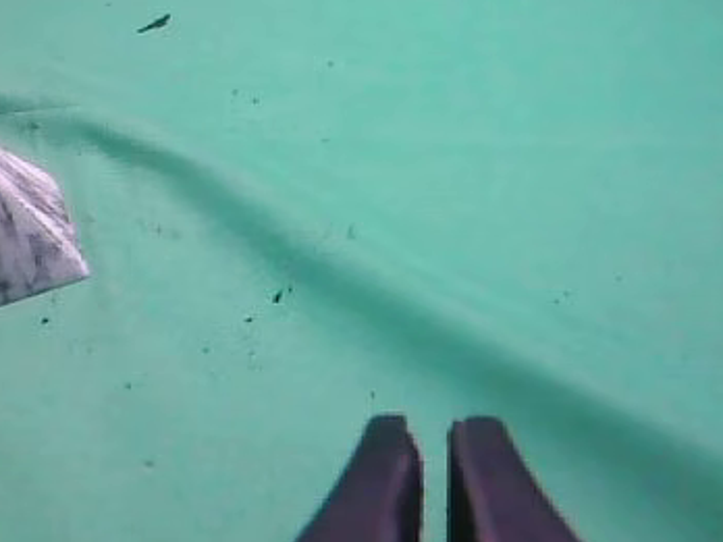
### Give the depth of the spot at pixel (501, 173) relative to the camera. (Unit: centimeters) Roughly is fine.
37

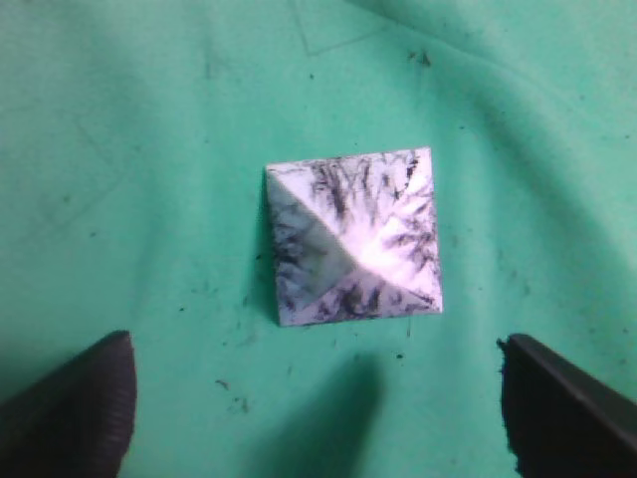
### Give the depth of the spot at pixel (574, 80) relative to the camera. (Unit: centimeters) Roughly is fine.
19

